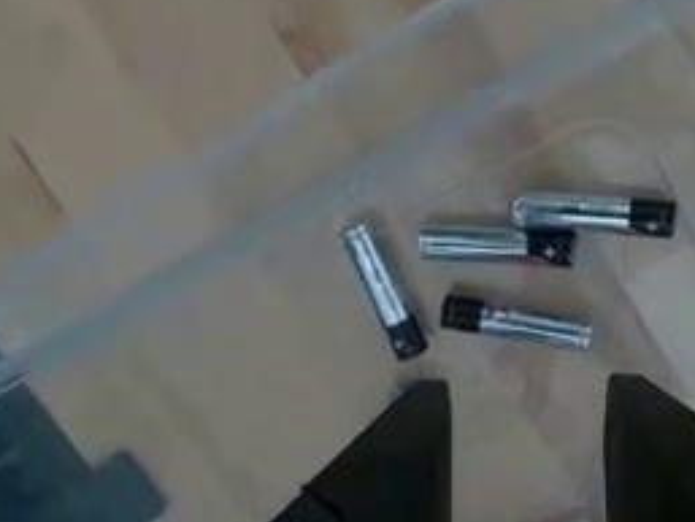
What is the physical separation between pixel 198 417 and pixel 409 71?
135mm

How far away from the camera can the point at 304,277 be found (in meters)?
0.271

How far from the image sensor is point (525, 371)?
0.852 ft

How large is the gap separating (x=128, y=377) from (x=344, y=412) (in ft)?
0.246

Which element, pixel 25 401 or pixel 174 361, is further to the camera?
pixel 25 401

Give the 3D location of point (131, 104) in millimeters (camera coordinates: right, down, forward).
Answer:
(-64, -47, 269)

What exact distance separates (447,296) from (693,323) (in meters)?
0.070

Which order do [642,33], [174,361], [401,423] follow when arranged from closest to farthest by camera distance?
1. [401,423]
2. [642,33]
3. [174,361]

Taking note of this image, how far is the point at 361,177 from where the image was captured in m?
0.255

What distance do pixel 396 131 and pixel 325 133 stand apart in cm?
2.1

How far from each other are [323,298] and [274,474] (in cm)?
6.7

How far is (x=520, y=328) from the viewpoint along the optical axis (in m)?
0.250

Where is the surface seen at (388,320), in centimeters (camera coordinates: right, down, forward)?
(1.3, 1.7, 26.1)

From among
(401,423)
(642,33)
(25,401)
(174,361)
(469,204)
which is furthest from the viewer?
(25,401)

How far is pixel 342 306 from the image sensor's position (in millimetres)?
270

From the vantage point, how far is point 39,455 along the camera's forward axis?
1.057 ft

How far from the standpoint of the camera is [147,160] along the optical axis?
10.75 inches

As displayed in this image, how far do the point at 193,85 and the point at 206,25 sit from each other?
0.018 metres

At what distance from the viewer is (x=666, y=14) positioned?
8.60 inches

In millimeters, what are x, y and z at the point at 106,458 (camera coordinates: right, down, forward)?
(-83, 69, 315)

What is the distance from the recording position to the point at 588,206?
0.770 feet

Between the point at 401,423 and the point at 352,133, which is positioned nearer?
the point at 401,423
